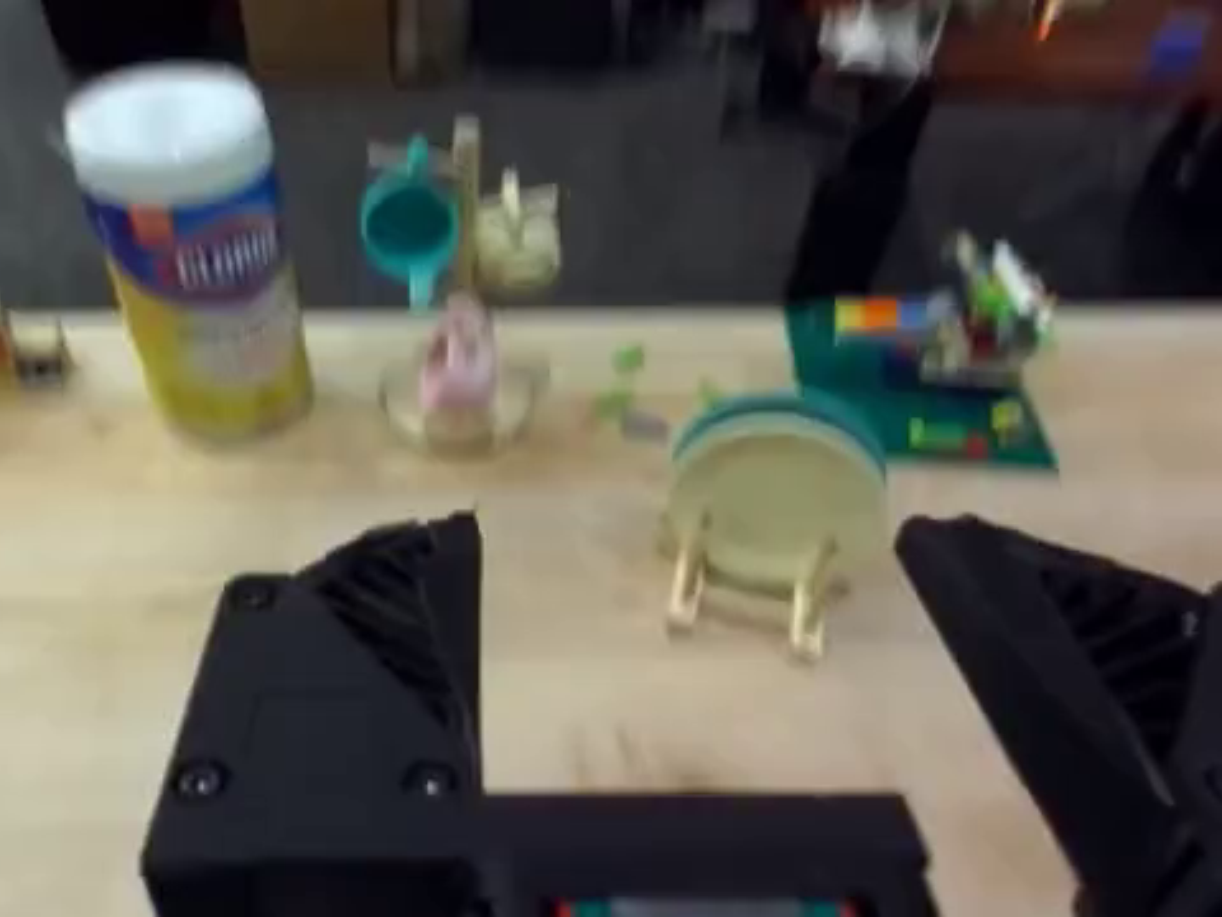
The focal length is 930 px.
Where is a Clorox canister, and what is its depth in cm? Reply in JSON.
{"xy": [169, 141], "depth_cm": 49.1}
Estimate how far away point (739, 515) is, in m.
0.512
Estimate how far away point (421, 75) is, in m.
3.135
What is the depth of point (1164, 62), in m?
1.337
